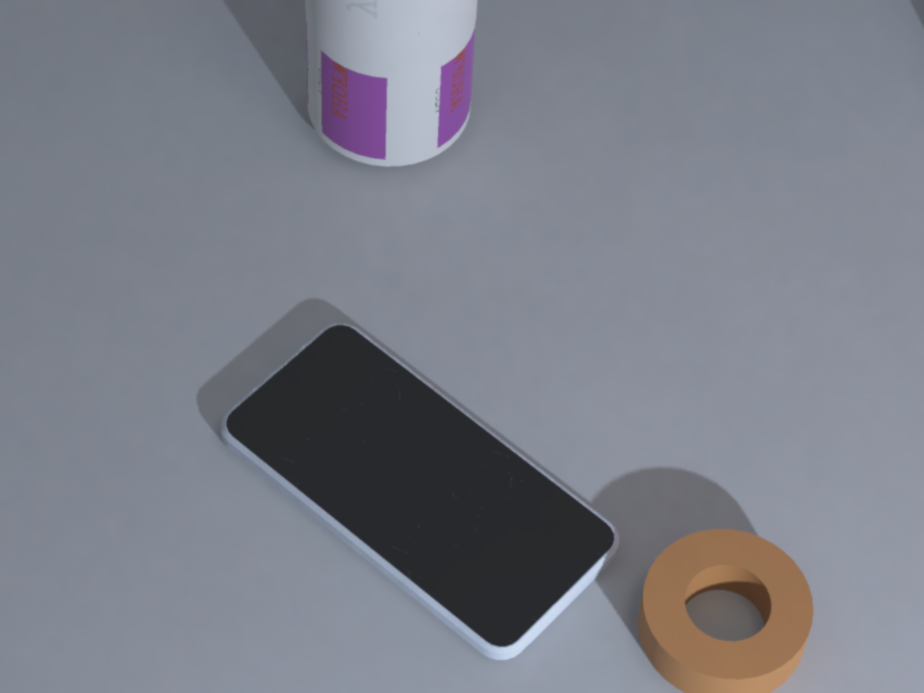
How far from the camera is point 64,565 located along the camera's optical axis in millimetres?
963

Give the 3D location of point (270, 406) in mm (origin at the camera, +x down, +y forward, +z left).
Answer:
(23, 997, 74)

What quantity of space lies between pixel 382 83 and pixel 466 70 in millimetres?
42

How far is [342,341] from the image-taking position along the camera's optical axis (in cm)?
101.6

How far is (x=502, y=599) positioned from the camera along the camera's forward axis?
37.49 inches

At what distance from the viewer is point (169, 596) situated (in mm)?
957

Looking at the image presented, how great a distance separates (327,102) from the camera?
3.453 ft

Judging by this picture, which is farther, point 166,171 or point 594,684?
point 166,171

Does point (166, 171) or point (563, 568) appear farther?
point (166, 171)

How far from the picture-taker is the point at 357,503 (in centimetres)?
97.3

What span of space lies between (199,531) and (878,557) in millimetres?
259

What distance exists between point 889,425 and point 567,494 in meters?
0.135

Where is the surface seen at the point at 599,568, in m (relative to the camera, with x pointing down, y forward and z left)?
(0.083, 0.963, -0.052)

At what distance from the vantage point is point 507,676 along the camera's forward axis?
94.3cm

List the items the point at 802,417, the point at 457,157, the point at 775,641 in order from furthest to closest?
the point at 457,157 > the point at 802,417 > the point at 775,641

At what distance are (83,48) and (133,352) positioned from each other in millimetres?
162

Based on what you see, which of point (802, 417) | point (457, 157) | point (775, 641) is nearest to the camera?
point (775, 641)

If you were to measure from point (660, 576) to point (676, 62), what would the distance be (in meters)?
0.269

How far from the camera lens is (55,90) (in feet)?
3.588

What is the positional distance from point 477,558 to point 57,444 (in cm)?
17.1

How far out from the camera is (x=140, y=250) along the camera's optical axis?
104.7 cm

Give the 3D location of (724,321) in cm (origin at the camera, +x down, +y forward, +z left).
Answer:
(-1.0, 103.8, -10.6)
